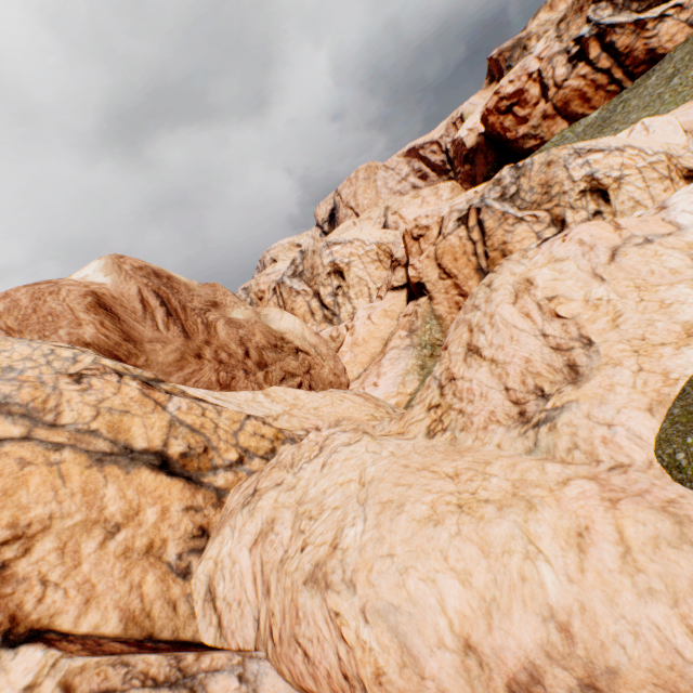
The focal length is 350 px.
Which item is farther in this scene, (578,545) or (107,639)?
(107,639)

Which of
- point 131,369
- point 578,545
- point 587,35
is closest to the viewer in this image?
point 578,545

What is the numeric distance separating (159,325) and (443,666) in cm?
1305

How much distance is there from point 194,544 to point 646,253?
8947mm

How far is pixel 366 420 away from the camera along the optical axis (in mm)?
14289

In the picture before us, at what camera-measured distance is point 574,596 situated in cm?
268

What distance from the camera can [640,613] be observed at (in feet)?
8.29

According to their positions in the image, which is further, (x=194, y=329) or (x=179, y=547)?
(x=194, y=329)

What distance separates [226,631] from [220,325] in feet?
39.1

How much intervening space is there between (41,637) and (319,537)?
3420 mm

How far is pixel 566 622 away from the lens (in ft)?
8.75

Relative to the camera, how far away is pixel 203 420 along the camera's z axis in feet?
27.7

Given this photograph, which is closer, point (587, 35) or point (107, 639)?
point (107, 639)

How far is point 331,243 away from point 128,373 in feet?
114

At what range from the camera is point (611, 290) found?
5.12m

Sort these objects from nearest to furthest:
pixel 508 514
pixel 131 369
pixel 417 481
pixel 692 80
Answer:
1. pixel 508 514
2. pixel 417 481
3. pixel 131 369
4. pixel 692 80

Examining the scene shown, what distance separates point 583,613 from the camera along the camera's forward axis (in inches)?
104

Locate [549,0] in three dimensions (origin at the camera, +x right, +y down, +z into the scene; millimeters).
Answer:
(35724, -60873, 60969)

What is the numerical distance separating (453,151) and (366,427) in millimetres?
76362

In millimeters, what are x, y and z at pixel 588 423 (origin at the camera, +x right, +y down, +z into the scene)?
(2900, 928, 4152)

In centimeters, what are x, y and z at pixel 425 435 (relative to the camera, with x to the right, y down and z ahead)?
(131, 149, 579)

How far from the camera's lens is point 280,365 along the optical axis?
1686 cm

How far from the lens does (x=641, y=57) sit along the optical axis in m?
41.4
